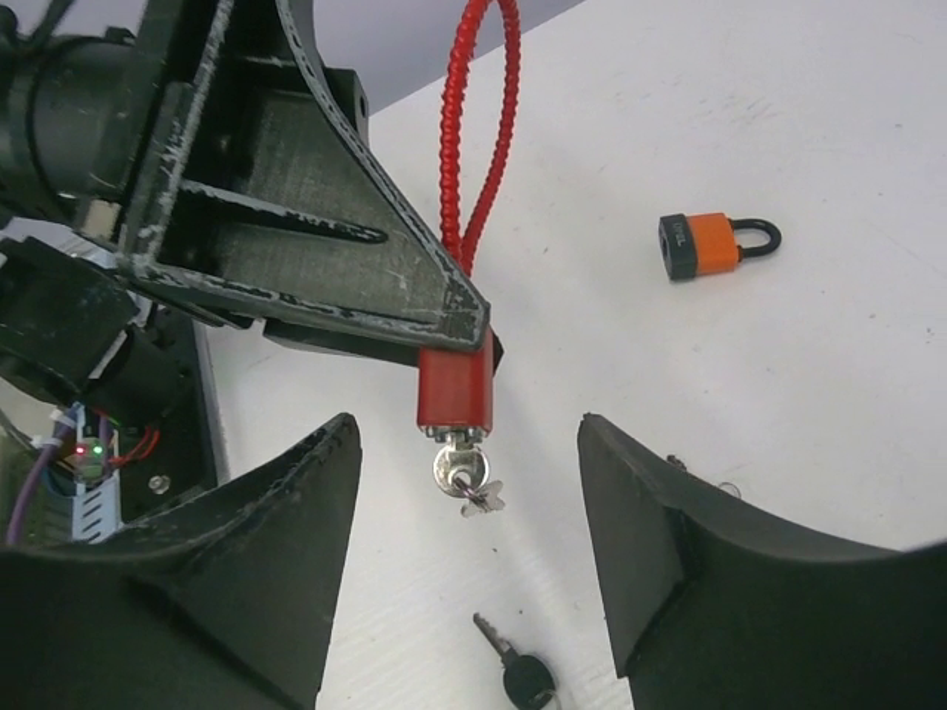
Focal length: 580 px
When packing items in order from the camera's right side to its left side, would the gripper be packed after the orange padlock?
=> yes
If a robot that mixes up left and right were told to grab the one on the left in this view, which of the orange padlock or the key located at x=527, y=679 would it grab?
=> the orange padlock
